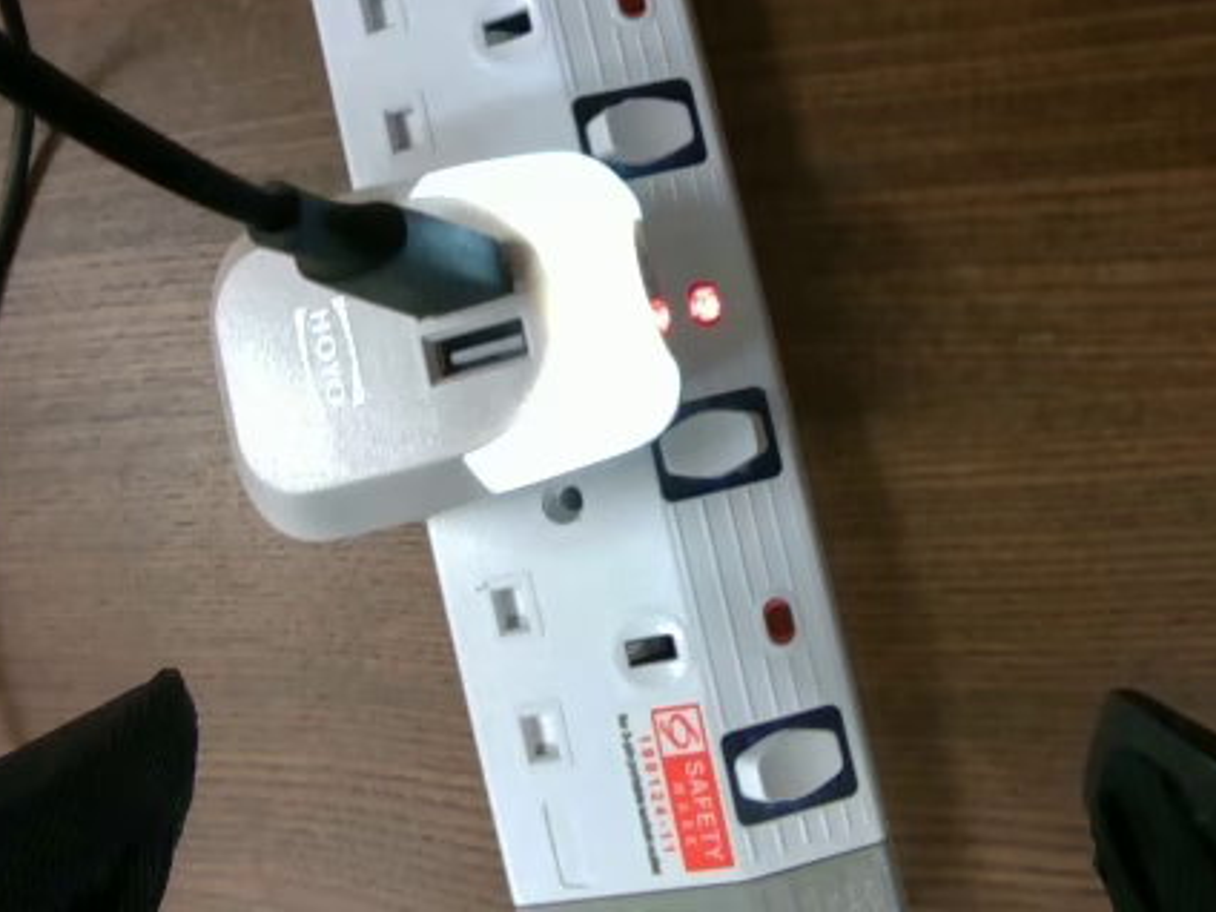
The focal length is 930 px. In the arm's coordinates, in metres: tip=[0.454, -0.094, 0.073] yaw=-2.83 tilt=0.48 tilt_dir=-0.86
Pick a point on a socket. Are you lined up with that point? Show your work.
Socket: at (652, 595)
Where the gripper would land: (713, 609)
Error right in the image ≈ -0.010 m
Error up in the image ≈ 0.002 m
Image right, in the arm's axes = (cos(yaw), sin(yaw)) = (cos(-2.83), sin(-2.83)) = (-0.952, -0.307)
Image up, in the arm's axes = (-sin(yaw), cos(yaw)) = (0.307, -0.952)
Move = error right × image right + error up × image up = -0.010 × (-0.952, -0.307) + 0.002 × (0.307, -0.952) = (0.010, 0.001) m
New position = tip + move = (0.454, -0.094) + (0.010, 0.001) = (0.464, -0.093) m
Distance to move = √(0.010² + 0.001²) = 0.010 m
Lined up (within 0.02 m)? 0.010 < 0.02, so yes
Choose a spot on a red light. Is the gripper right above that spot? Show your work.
Red light: at (704, 311)
Where the gripper would land: (713, 609)
Error right in the image ≈ -0.003 m
Error up in the image ≈ 0.050 m
Image right, in the arm's axes = (cos(yaw), sin(yaw)) = (cos(-2.83), sin(-2.83)) = (-0.952, -0.307)
Image up, in the arm's axes = (-sin(yaw), cos(yaw)) = (0.307, -0.952)
Move = error right × image right + error up × image up = -0.003 × (-0.952, -0.307) + 0.050 × (0.307, -0.952) = (0.018, -0.047) m
New position = tip + move = (0.454, -0.094) + (0.018, -0.047) = (0.472, -0.141) m
Distance to move = √(0.018² + (-0.047)²) = 0.050 m
Lined up (within 0.02 m)? 0.050 ≥ 0.02, so no
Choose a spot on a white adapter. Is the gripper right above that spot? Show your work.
White adapter: at (437, 336)
Where the gripper would land: (713, 609)
Error right in the image ≈ -0.033 m
Error up in the image ≈ 0.043 m
Image right, in the arm's axes = (cos(yaw), sin(yaw)) = (cos(-2.83), sin(-2.83)) = (-0.952, -0.307)
Image up, in the arm's axes = (-sin(yaw), cos(yaw)) = (0.307, -0.952)
Move = error right × image right + error up × image up = -0.033 × (-0.952, -0.307) + 0.043 × (0.307, -0.952) = (0.045, -0.031) m
New position = tip + move = (0.454, -0.094) + (0.045, -0.031) = (0.499, -0.125) m
Distance to move = √(0.045² + (-0.031)²) = 0.055 m
Lined up (within 0.02 m)? 0.055 ≥ 0.02, so no
